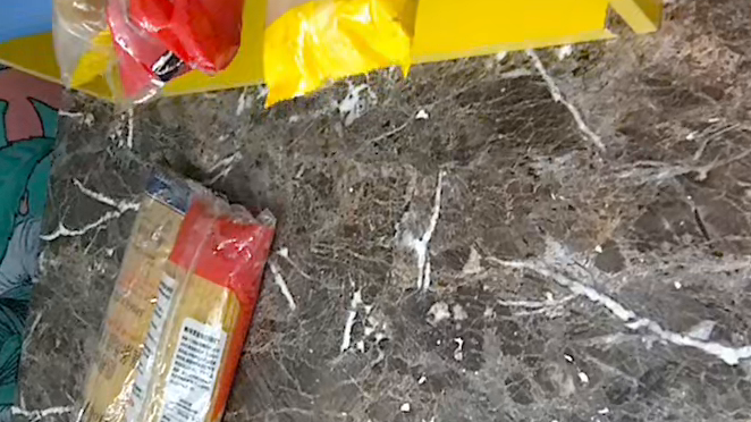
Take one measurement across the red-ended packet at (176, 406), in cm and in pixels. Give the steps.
True span ≈ 6.7 cm
Endpoints: (136, 394), (219, 419)
Span in pixels = sqrt((219 - 136)^2 + (419 - 394)^2) = 87 px
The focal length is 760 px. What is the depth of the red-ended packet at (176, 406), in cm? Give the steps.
Distance from the camera = focal length * true span / span in pixels = 760 * 6.7 / 87 = 58.5 cm
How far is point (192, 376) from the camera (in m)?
0.548
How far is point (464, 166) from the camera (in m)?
0.472
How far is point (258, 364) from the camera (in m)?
0.556
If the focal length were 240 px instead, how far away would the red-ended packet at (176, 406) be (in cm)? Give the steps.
Distance from the camera = focal length * true span / span in pixels = 240 * 6.7 / 87 = 18.5 cm
